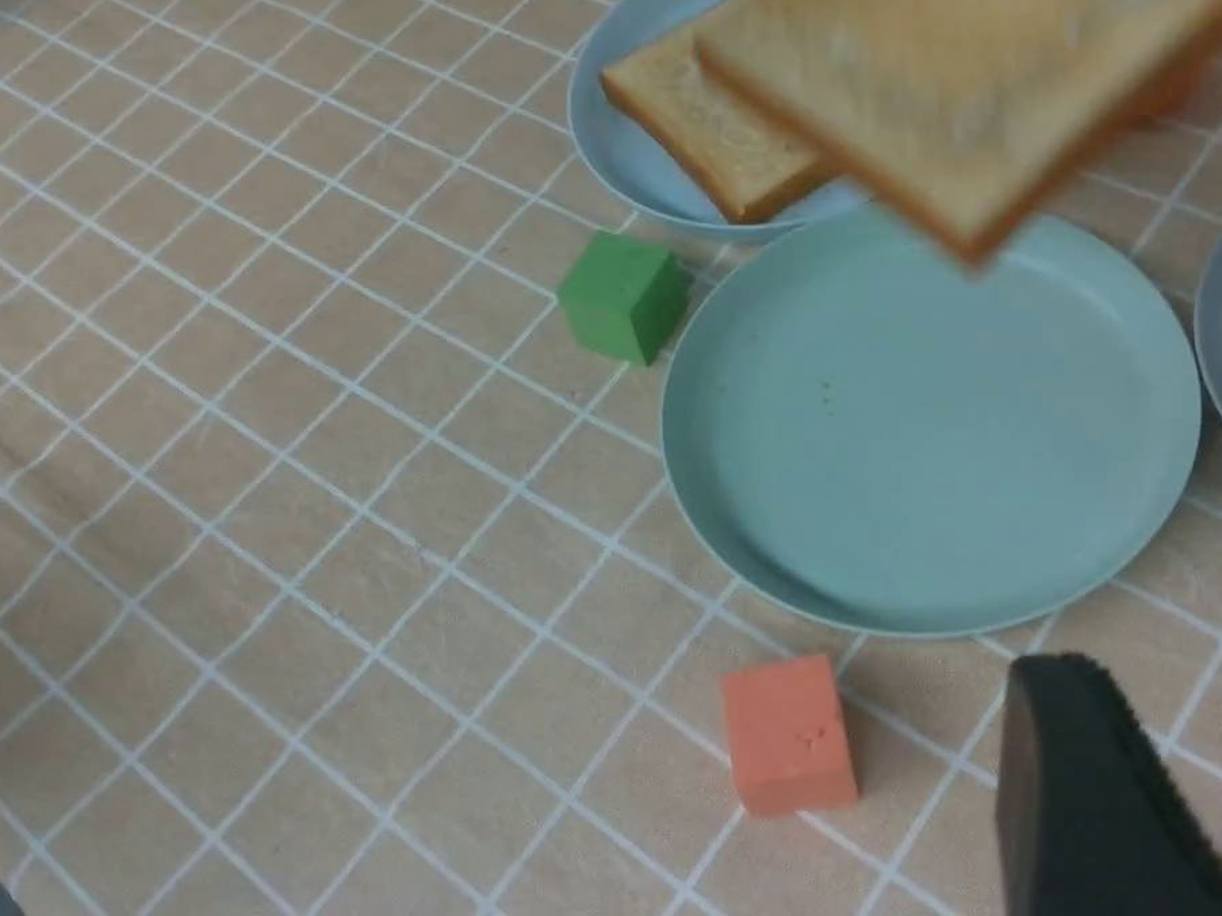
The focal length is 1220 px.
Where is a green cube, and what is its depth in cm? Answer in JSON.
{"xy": [623, 288], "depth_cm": 47.3}
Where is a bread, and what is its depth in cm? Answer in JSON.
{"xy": [755, 169], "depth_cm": 51.3}
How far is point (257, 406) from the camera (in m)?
0.521
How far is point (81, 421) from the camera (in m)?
0.536
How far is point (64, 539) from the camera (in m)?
0.502
